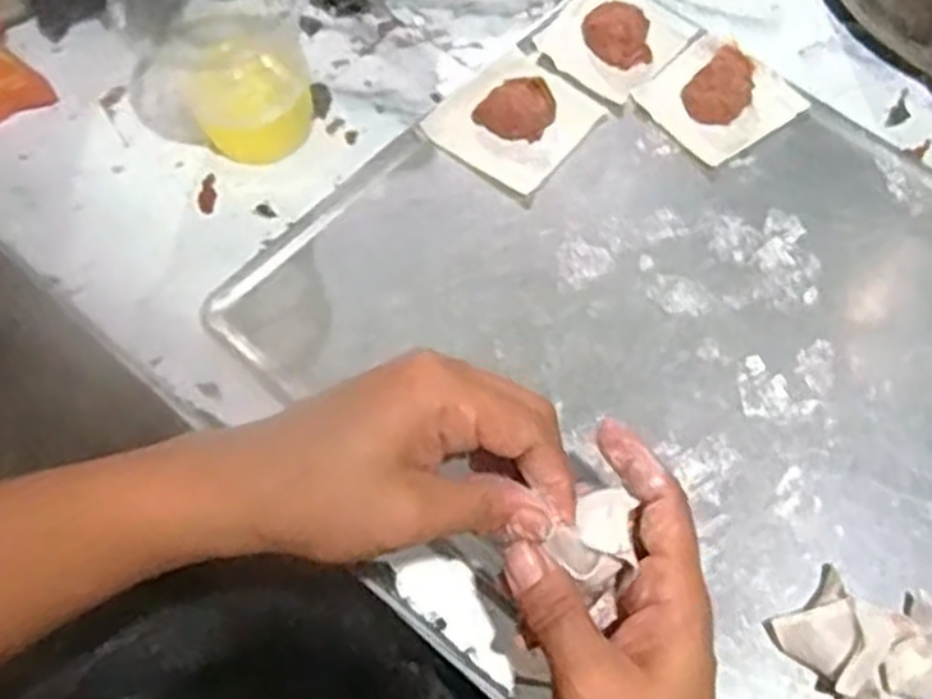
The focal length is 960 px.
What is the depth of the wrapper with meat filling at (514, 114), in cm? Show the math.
Edge pixels: (555, 73), (467, 167)
Physical size ≈ 7.2 cm
Apparent size = √((555 − 467)² + (167 − 73)²) = 129 px
Depth = focal length × physical size / apparent size = 960 × 7.2 / 129 = 53.6 cm
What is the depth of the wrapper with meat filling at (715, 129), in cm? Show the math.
Edge pixels: (675, 58), (763, 141)
Physical size ≈ 6.9 cm
Apparent size = √((763 − 675)² + (141 − 58)²) = 121 px
Depth = focal length × physical size / apparent size = 960 × 6.9 / 121 = 54.7 cm
